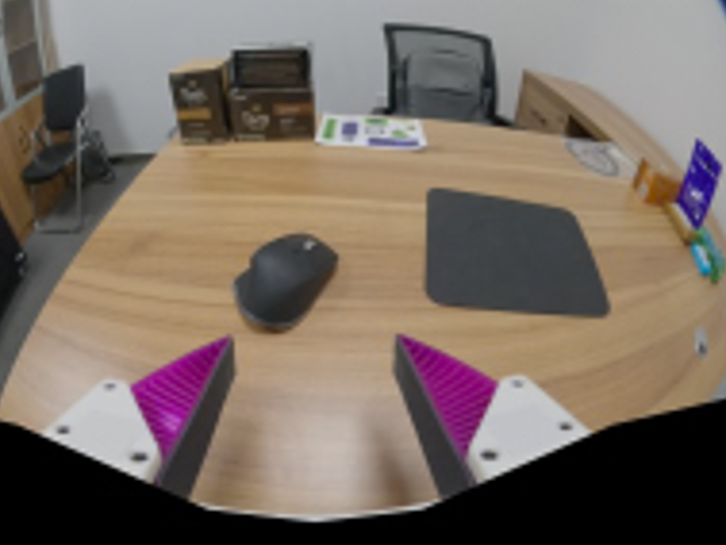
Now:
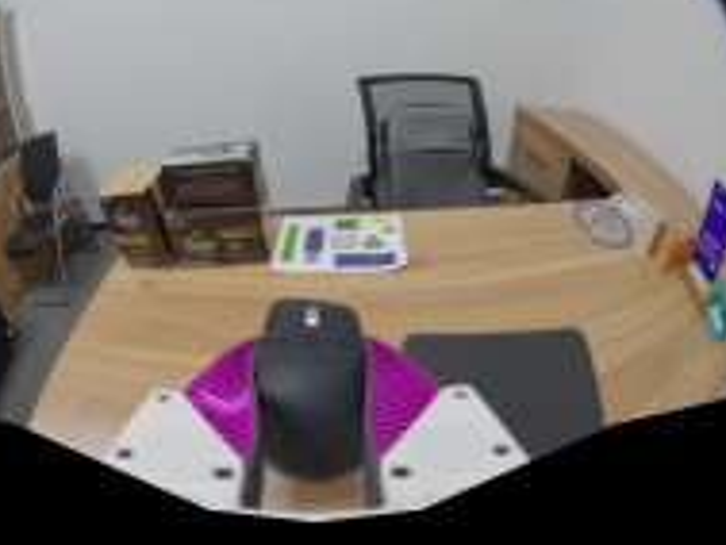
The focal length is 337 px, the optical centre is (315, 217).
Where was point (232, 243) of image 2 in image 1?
[285, 119]
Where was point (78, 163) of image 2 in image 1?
[102, 96]
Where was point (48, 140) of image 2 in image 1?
[75, 71]
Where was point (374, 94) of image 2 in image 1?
[397, 38]
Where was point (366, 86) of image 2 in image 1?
[390, 31]
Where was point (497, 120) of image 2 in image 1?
[505, 78]
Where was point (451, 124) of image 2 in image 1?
[464, 70]
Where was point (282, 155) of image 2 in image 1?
hidden
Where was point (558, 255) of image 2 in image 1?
[551, 164]
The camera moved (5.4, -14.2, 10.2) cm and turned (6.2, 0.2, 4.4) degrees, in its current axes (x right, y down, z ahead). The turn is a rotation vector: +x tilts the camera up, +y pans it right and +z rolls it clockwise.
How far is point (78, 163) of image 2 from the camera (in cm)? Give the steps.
Same point in image 1: (102, 96)
Lens distortion: too large to triangulate
Estimated depth: about 174.5 cm
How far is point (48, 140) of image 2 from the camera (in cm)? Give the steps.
Same point in image 1: (75, 71)
Lens distortion: too large to triangulate
Estimated depth: about 133.0 cm
